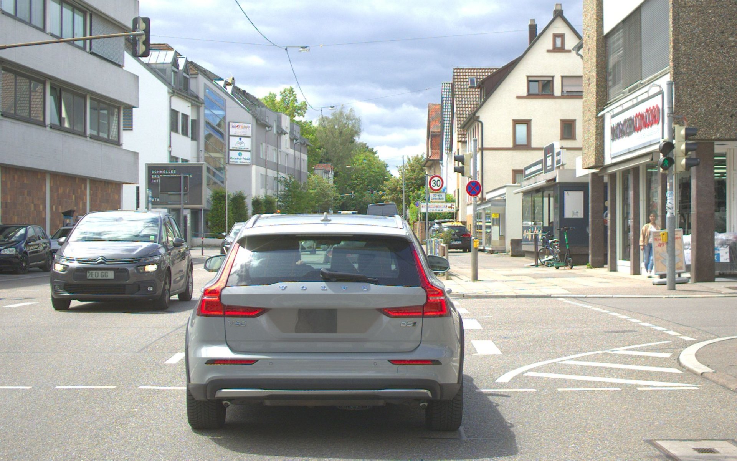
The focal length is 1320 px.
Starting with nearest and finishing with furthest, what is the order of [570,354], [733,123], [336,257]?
[336,257] < [570,354] < [733,123]

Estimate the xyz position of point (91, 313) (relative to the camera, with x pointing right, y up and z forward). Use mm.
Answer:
(-4258, -1350, 20373)

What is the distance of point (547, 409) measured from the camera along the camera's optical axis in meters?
10.2

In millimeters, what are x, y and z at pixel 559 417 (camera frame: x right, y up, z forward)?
(1443, -1418, 9787)

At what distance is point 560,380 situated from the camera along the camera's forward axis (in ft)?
38.7

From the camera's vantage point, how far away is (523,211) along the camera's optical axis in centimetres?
6024

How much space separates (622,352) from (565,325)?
366 centimetres

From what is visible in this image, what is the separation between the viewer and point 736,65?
2609 centimetres

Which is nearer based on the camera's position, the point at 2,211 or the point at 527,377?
the point at 527,377

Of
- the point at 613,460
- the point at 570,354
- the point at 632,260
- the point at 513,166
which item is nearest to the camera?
the point at 613,460

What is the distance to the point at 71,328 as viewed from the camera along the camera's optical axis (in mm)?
17391

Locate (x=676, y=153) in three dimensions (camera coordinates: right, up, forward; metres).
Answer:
(5.76, 1.33, 24.40)

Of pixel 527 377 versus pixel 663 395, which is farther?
pixel 527 377

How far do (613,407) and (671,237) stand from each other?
56.4 feet

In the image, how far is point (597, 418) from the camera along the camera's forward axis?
31.9 ft

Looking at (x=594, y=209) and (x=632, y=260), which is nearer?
(x=632, y=260)

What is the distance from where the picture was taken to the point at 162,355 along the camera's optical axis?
13.9m

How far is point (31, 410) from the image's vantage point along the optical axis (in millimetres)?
9995

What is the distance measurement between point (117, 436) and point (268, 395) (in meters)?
1.50

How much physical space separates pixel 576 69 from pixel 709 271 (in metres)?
50.0

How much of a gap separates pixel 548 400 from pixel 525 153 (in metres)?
65.5

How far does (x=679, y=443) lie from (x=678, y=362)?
4483 mm

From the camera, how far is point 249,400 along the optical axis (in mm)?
7819
